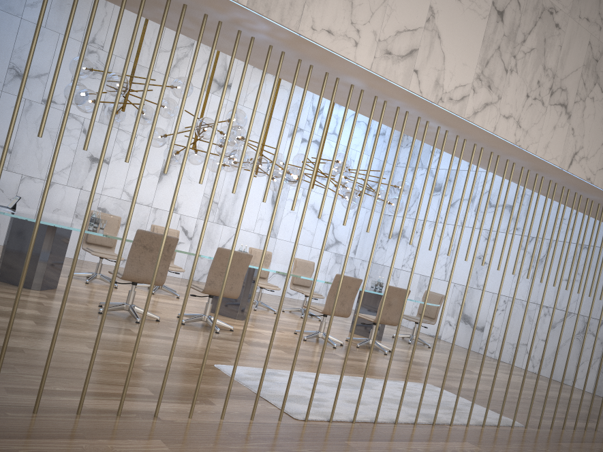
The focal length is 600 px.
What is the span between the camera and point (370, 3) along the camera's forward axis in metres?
3.97

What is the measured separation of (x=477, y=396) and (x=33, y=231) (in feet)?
18.9

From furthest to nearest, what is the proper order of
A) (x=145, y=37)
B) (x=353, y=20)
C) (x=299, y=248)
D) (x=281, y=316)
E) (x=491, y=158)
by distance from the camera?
1. (x=299, y=248)
2. (x=145, y=37)
3. (x=281, y=316)
4. (x=491, y=158)
5. (x=353, y=20)

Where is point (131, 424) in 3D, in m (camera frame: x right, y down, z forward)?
(-0.99, 1.15, 3.51)

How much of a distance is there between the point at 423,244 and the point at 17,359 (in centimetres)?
1093

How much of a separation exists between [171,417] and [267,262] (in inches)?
242

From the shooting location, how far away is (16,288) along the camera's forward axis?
676cm

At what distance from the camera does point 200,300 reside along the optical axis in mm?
9607

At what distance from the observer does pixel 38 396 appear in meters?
3.31

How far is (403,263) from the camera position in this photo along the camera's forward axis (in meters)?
14.3

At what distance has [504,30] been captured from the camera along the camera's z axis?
15.7ft

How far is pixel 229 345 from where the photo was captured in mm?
6573

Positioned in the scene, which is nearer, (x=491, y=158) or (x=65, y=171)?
(x=491, y=158)

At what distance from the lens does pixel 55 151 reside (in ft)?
10.5

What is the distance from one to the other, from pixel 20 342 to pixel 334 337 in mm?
4767

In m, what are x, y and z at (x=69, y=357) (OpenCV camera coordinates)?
(-1.75, 1.00, 4.56)

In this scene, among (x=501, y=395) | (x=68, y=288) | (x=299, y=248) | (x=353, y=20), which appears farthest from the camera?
(x=299, y=248)

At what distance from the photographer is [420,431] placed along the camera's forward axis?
499 centimetres

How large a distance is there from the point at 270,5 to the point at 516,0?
2340 mm

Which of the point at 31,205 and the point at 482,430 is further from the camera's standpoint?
the point at 31,205

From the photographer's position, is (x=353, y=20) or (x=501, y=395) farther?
(x=501, y=395)

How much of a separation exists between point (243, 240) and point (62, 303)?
960cm

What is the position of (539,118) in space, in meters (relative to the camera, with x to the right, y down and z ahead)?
(2.05, -0.93, 5.19)
